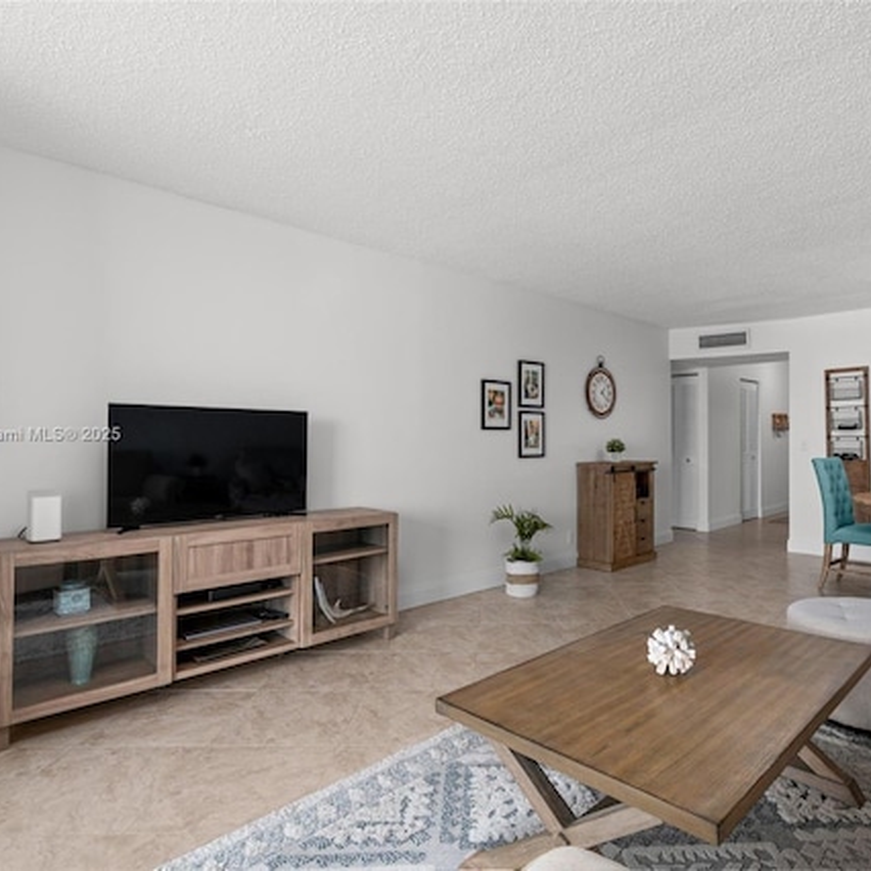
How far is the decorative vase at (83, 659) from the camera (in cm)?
255.7
